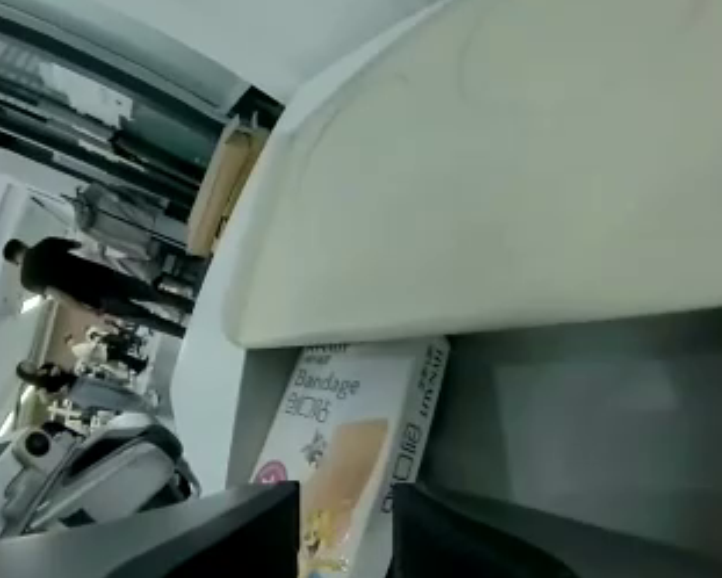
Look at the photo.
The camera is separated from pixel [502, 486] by 10.8 centimeters.
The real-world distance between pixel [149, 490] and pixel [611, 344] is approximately 21.1 centimeters.
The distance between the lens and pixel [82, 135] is 184.0 centimeters.
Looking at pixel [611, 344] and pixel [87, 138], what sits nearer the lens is pixel [611, 344].
